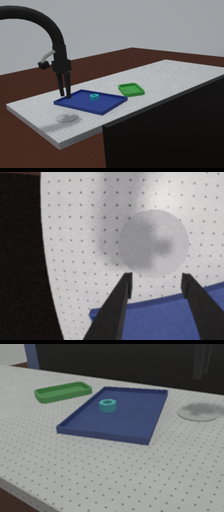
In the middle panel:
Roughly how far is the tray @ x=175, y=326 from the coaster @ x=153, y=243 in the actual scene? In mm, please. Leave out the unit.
149
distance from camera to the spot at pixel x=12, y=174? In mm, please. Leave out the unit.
491
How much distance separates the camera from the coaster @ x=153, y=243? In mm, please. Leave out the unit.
225
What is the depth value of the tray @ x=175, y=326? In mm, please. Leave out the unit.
270
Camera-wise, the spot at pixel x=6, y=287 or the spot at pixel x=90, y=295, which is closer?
spot at pixel x=90, y=295
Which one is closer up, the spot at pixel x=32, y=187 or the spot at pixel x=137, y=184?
spot at pixel x=137, y=184
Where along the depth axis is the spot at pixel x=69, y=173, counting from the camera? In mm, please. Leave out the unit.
216
